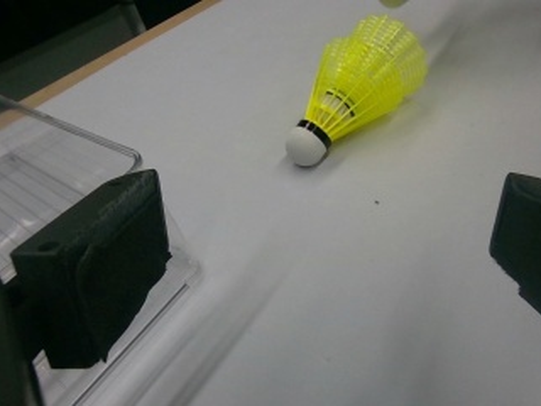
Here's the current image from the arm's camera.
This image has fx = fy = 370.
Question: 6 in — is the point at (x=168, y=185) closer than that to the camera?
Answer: No.

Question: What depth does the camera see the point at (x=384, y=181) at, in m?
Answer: Approx. 0.222 m.

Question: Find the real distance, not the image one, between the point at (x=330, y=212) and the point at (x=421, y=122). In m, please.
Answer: Approx. 0.104 m.

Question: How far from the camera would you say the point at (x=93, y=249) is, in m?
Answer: Approx. 0.072 m.

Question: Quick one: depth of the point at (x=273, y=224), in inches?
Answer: Approx. 8.6 in.

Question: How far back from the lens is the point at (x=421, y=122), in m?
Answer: Approx. 0.254 m.

